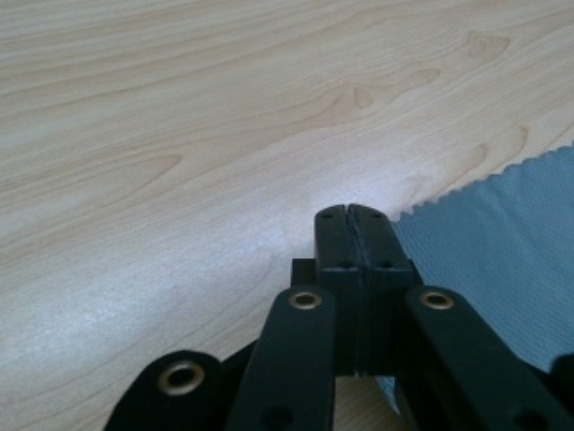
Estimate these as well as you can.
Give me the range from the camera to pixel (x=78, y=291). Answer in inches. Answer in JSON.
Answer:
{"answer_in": 6.2}
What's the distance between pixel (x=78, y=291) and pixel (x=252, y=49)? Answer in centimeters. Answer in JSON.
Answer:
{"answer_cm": 15.7}
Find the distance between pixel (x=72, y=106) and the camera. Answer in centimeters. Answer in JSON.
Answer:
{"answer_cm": 19.7}
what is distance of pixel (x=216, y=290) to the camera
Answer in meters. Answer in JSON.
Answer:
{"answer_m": 0.163}
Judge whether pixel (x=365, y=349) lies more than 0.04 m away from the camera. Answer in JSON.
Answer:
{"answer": true}
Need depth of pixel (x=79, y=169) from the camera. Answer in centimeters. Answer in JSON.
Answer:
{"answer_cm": 18.2}
